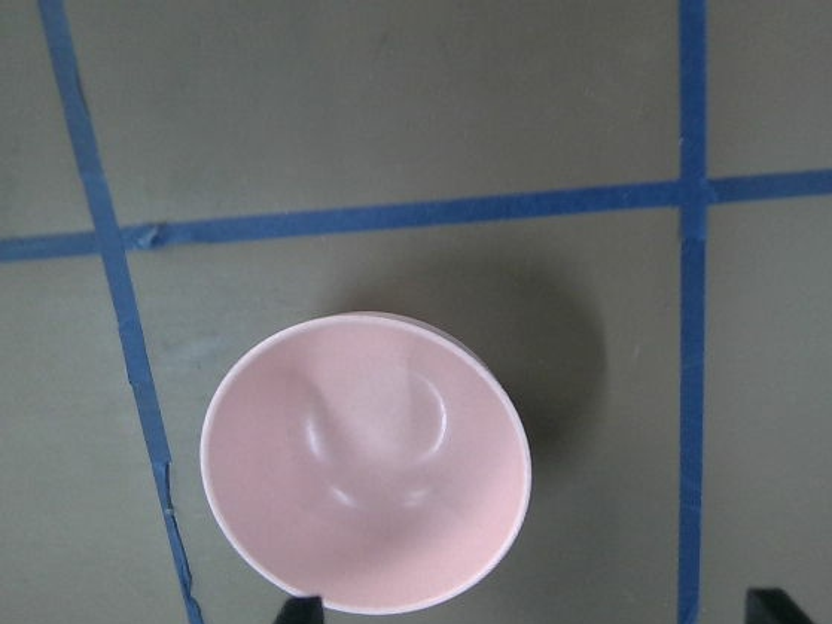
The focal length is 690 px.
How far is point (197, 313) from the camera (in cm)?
28.9
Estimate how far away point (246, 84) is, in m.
0.26
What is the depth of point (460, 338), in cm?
28.9
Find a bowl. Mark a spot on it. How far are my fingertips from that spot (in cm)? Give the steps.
Where the fingertips would meet: at (530, 608), depth ≈ 16.0 cm
Bowl: at (365, 447), depth ≈ 30.3 cm
Ahead = object depth − fingertip depth = 30.3 − 16.0 = 14.3 cm
Right of the fingertips ≈ -6.2 cm
Down from the fingertips ≈ -1.9 cm
Total distance = √(ahead² + right² + down²) = √(14.3² + (-6.2)² + (-1.9)²) = 15.7 cm
